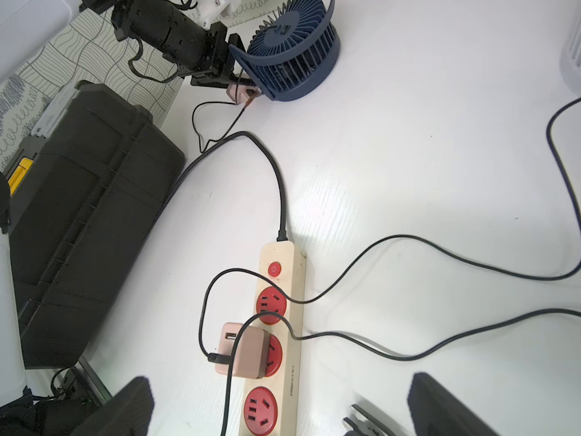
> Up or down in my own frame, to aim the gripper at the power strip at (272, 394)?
down
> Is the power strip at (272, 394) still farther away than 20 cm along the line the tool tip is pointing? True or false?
false
